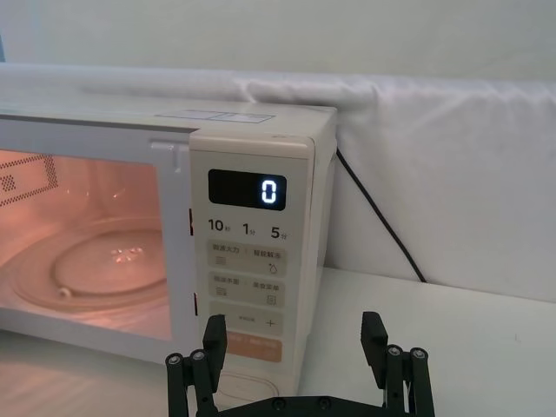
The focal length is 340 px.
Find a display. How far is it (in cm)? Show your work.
Position in the image: (254, 190)
Opposite edges: (209, 185), (286, 193)
Size in the image = √((286 − 209)² + (193 − 185)²) = 77 px
Physical size ≈ 5.1 cm
Distance from the camera = focal length × physical size ÷ size in the image = 340 × 5.1 ÷ 77 = 22.5 cm
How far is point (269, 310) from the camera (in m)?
0.25
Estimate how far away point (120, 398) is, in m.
0.32
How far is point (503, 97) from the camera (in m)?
0.41
